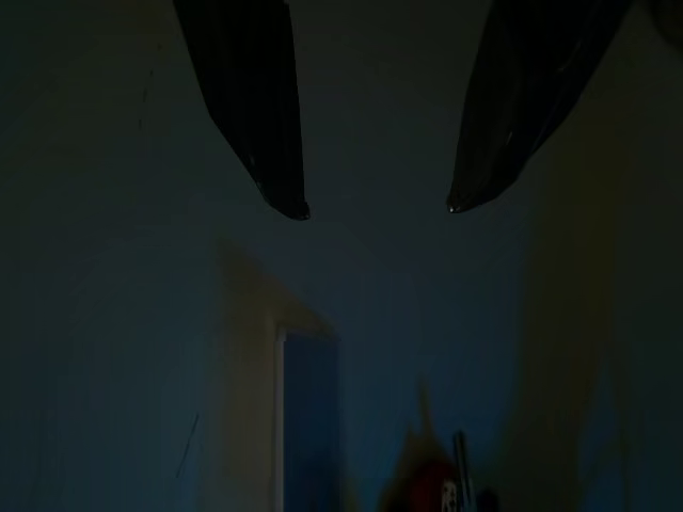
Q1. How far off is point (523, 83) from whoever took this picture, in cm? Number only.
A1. 6.8

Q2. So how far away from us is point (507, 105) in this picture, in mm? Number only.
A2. 74

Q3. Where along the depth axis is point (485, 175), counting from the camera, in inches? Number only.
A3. 3.4

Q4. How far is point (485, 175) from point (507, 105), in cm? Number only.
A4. 1.7

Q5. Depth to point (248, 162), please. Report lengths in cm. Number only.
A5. 8.3

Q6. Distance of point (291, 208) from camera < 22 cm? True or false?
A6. true

